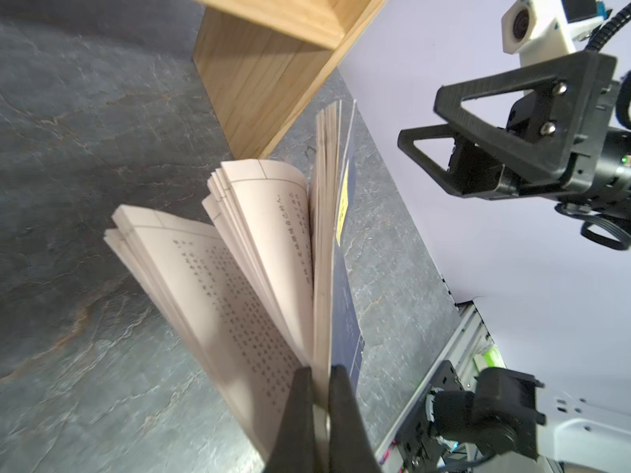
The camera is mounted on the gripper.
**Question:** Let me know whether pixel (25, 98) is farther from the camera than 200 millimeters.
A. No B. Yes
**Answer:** B

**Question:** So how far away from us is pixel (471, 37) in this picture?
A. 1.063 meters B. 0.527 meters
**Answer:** B

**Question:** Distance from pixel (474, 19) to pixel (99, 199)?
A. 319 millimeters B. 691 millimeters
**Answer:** B

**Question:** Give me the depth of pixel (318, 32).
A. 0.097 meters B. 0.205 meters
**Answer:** B

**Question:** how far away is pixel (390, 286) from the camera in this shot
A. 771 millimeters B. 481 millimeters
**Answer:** B

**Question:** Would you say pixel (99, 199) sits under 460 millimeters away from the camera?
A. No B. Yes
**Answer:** B

